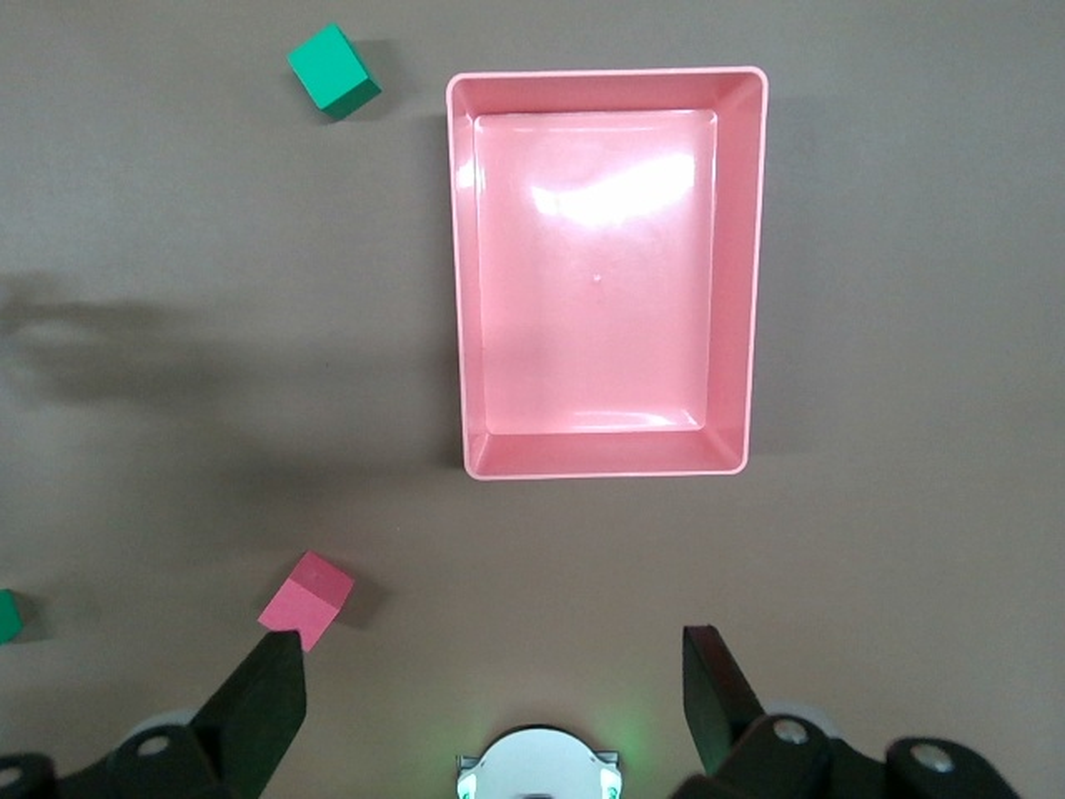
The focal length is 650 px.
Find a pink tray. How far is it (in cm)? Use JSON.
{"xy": [603, 458], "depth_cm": 58.1}
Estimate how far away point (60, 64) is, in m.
0.563
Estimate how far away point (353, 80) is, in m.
0.523
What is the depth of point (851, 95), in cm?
56.7
